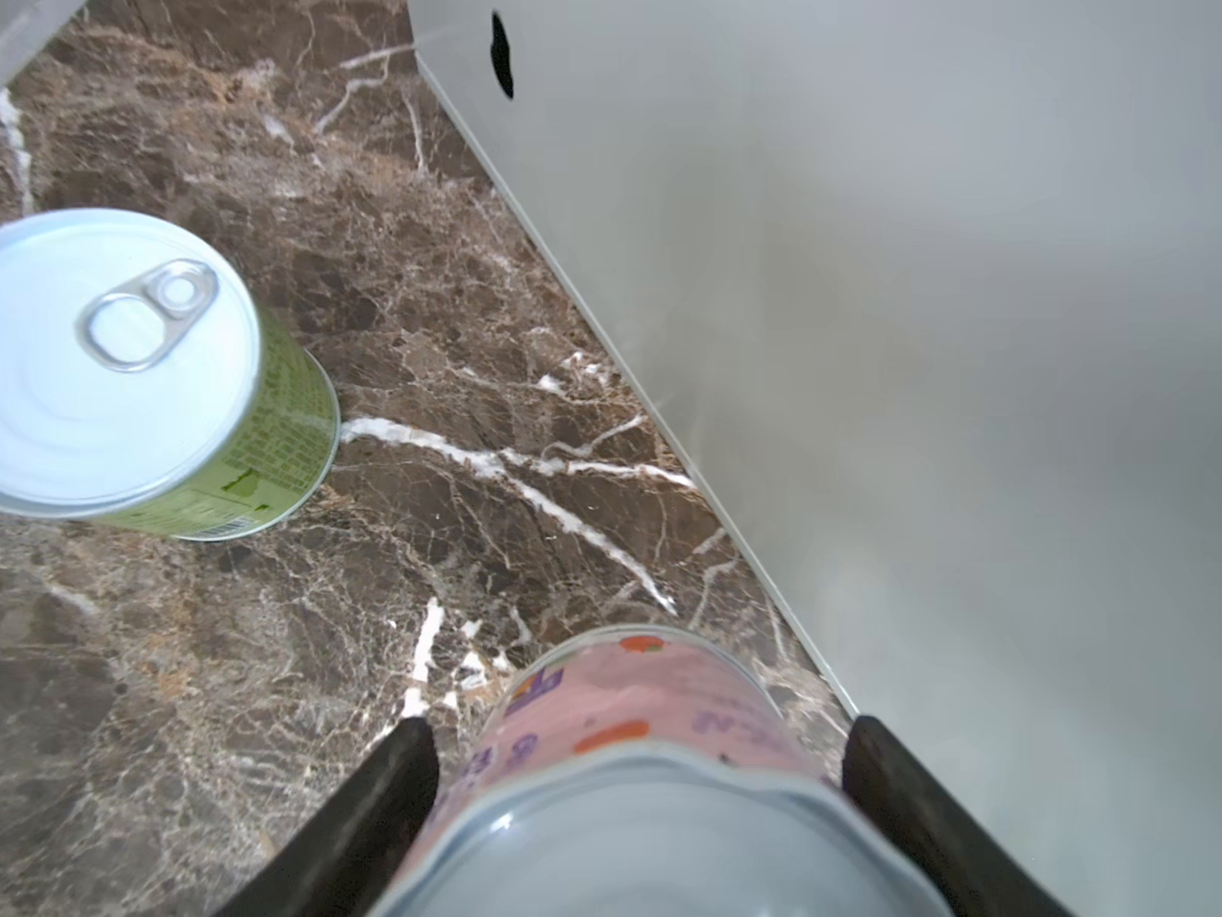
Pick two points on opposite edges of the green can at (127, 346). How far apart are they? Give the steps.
True span ≈ 7.5 cm
Opposite edges: (102, 523), (146, 216)
Span in the image = √((146 - 102)² + (523 - 216)²) = 310 px
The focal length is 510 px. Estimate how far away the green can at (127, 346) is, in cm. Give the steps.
Depth = focal length · true span / span in the image = 510 · 7.5 / 310 = 12.3 cm
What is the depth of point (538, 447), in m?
0.208
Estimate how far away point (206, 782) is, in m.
0.163
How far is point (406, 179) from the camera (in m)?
0.221
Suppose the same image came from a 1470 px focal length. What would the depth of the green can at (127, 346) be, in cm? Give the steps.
Depth = focal length · true span / span in the image = 1470 · 7.5 / 310 = 35.6 cm
